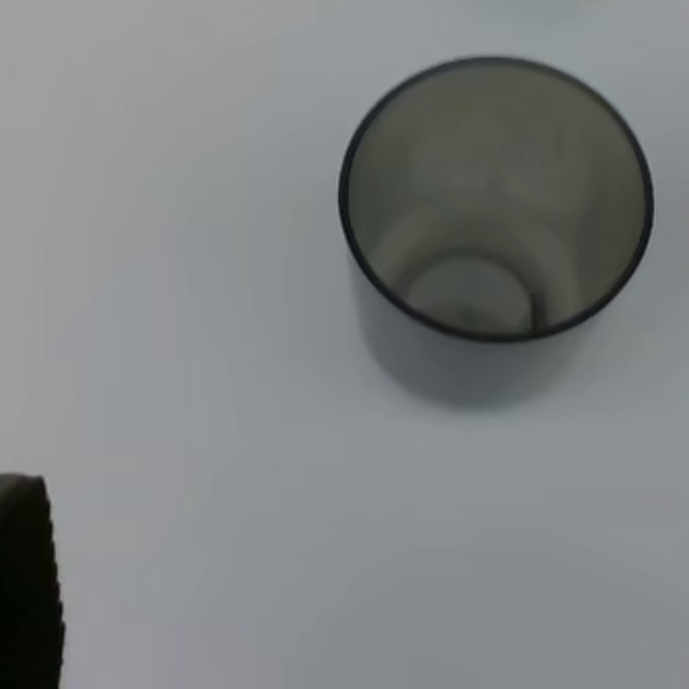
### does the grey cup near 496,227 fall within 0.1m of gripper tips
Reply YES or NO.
NO

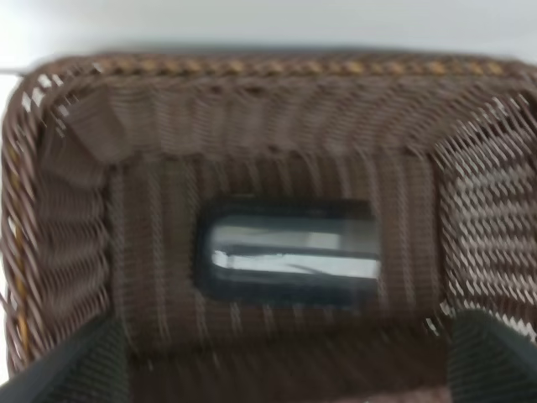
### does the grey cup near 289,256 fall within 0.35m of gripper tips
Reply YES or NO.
YES

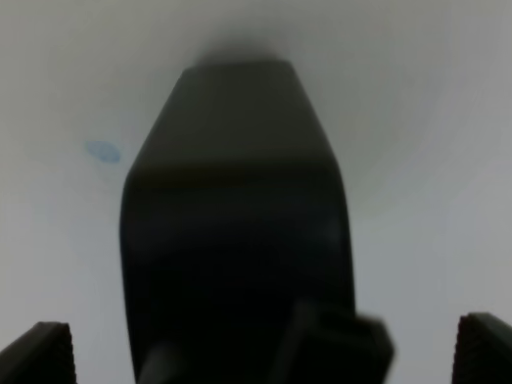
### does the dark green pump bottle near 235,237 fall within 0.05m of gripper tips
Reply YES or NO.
YES

